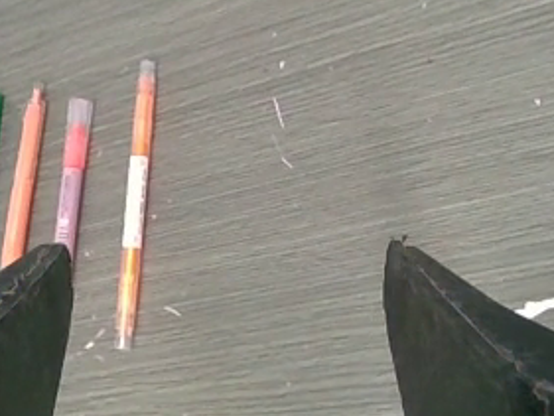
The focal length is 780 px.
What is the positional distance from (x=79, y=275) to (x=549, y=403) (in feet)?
1.202

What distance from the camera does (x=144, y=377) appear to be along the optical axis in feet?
1.298

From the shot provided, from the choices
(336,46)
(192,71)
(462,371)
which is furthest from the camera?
(192,71)

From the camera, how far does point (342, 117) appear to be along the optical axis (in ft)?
1.240

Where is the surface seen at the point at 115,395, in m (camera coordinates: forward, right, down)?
(0.400, -0.084, 0.096)

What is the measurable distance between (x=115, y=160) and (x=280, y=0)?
0.406ft

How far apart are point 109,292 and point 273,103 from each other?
0.132m

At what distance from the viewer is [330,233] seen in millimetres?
372

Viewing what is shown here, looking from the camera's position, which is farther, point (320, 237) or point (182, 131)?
point (182, 131)

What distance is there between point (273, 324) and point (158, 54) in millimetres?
160

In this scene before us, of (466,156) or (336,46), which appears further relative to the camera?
(336,46)

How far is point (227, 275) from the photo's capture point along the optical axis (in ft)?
1.271

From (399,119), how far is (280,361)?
0.127 meters

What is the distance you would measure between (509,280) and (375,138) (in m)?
0.088

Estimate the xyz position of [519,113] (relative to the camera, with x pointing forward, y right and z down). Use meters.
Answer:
(0.350, 0.108, -0.043)

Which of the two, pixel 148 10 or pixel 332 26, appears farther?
pixel 148 10

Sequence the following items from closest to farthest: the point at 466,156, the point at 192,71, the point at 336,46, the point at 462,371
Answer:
the point at 462,371 → the point at 466,156 → the point at 336,46 → the point at 192,71

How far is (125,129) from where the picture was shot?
1.380 ft

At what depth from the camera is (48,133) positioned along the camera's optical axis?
0.438m

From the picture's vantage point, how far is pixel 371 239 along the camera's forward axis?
0.365 meters

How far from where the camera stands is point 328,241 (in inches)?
14.64

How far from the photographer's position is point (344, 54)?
0.382m

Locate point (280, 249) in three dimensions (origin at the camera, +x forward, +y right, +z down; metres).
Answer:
(0.380, 0.001, 0.020)
